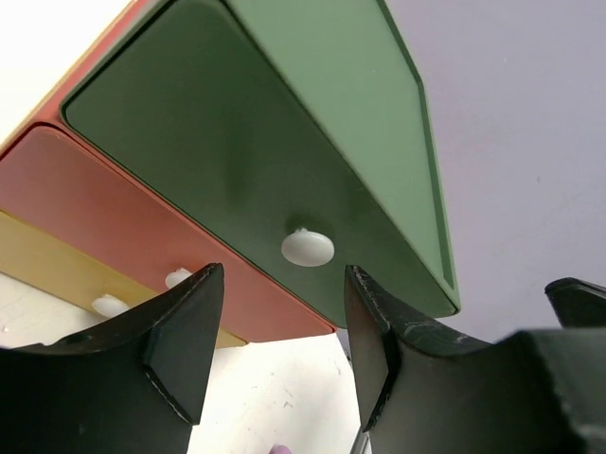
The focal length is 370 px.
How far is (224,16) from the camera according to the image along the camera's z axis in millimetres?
87

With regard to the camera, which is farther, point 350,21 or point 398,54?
point 398,54

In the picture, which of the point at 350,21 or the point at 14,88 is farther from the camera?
the point at 14,88

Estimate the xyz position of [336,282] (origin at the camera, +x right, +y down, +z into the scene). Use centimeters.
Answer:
(2.0, 2.5, 18.4)

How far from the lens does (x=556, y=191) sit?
404 mm

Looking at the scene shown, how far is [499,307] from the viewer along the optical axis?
47.5cm

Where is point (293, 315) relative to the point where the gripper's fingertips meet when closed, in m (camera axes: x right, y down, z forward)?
(0.004, 0.033, 0.068)

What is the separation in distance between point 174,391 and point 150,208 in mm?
83

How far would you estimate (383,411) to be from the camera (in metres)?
0.078

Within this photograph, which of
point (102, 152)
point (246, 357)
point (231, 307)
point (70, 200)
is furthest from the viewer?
point (246, 357)

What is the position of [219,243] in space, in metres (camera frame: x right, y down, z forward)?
(-0.034, 0.006, 0.166)

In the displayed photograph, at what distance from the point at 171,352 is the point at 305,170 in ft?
0.229

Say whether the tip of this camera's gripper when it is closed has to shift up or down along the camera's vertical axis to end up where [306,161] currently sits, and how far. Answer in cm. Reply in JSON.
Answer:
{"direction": "up", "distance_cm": 4.0}

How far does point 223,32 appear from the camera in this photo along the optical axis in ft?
0.295

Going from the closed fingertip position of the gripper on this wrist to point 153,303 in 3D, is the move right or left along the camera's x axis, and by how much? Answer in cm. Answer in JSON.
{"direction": "left", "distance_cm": 3.3}

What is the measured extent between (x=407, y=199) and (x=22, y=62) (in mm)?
284

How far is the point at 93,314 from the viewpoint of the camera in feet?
0.841

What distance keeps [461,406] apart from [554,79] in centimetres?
43.8

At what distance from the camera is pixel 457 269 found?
47.9 centimetres

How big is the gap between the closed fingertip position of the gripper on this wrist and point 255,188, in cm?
3.6

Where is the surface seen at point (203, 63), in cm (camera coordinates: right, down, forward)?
(-2.4, -4.4, 9.7)

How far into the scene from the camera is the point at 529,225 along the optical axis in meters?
0.427

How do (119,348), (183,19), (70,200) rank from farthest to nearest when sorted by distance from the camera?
1. (70,200)
2. (183,19)
3. (119,348)

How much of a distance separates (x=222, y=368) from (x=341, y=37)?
0.287 m

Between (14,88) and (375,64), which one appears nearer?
(375,64)

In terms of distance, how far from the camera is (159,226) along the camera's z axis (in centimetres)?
15.9

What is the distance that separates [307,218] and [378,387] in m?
0.076
